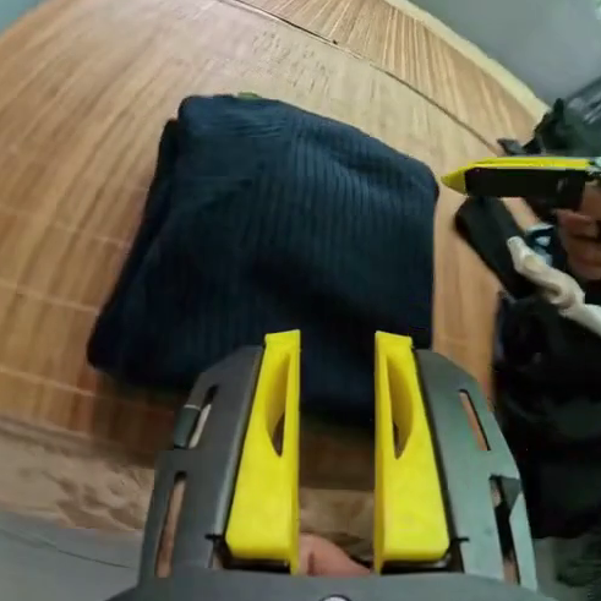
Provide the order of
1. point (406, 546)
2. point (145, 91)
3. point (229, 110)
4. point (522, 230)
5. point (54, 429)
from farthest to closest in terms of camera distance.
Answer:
point (522, 230), point (145, 91), point (229, 110), point (54, 429), point (406, 546)

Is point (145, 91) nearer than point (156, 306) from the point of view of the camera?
No

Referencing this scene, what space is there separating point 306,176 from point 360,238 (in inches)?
2.54

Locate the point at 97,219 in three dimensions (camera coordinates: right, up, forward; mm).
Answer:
(-173, 72, 268)

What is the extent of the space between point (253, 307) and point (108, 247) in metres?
0.139

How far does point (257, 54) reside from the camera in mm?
445

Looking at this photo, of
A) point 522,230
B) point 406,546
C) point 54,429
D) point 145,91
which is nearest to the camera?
point 406,546

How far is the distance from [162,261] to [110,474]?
0.485 ft

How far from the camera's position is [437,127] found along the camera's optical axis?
1.792 feet

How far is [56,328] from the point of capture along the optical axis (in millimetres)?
223

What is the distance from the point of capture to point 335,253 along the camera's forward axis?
25.6 cm

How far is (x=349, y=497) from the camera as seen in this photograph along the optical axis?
0.834ft

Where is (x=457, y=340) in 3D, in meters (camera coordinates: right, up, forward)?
(0.180, -0.043, 0.371)

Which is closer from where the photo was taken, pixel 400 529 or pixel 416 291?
pixel 400 529

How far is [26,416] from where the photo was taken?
0.191m

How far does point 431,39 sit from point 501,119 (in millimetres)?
310

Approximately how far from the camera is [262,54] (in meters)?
0.449

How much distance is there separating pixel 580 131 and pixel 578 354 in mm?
772

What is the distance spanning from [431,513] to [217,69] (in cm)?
50.8

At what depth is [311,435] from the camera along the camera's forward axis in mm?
263

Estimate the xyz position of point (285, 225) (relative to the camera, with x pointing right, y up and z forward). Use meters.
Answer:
(-0.011, 0.053, 0.247)

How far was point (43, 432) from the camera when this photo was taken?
19.1 centimetres

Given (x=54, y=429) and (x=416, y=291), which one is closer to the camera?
(x=54, y=429)
